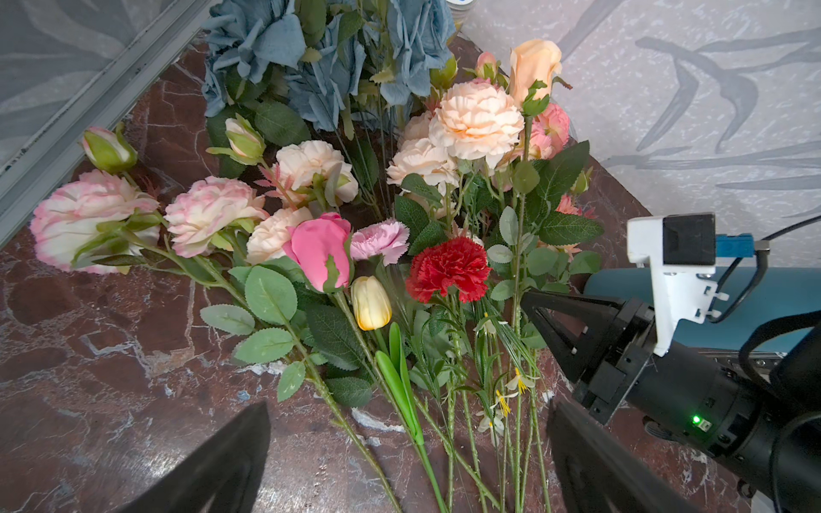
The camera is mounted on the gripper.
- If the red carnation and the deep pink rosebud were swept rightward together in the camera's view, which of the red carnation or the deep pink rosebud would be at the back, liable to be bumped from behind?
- The deep pink rosebud.
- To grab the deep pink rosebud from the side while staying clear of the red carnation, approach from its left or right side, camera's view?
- Left.
